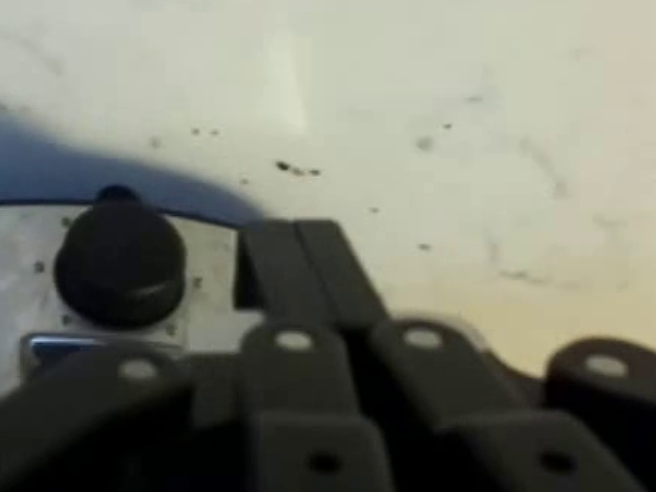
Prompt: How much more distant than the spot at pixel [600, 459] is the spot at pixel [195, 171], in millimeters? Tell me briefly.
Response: Roughly 174 millimetres farther from the camera.

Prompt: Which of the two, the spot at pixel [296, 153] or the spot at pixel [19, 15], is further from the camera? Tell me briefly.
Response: The more distant is the spot at pixel [296, 153].

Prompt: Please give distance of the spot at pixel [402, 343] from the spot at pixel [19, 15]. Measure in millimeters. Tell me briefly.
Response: That's roughly 140 millimetres.

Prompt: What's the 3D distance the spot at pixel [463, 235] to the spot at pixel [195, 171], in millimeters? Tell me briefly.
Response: approx 75 millimetres

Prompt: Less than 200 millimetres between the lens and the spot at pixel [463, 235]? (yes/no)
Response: no

